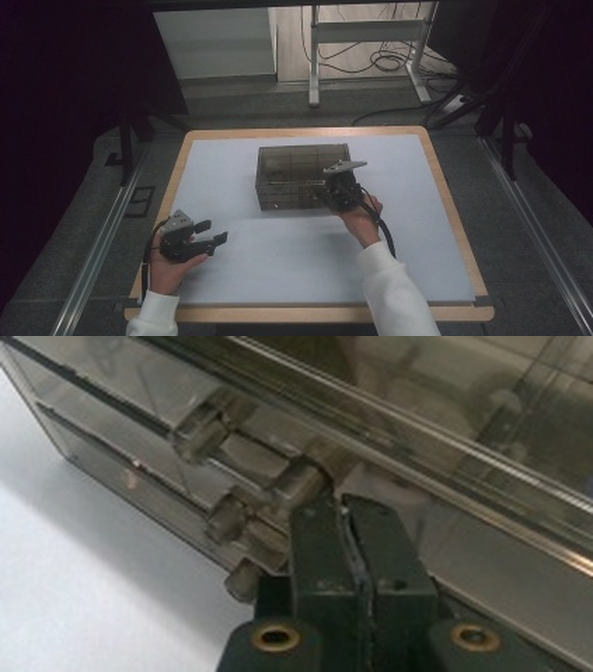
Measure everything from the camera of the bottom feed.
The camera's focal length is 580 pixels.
Which is the far one, point (43, 369) or the small drawer knobs seen at (241, 519)?
(A) the small drawer knobs seen at (241, 519)
(B) point (43, 369)
Answer: B
is the camera less than 35 centimeters away from point (255, 537)
(A) No
(B) Yes
Answer: B
Please estimate how far point (43, 369) lies from the small drawer knobs seen at (241, 519).
(A) 8 centimeters
(B) 14 centimeters
Answer: A
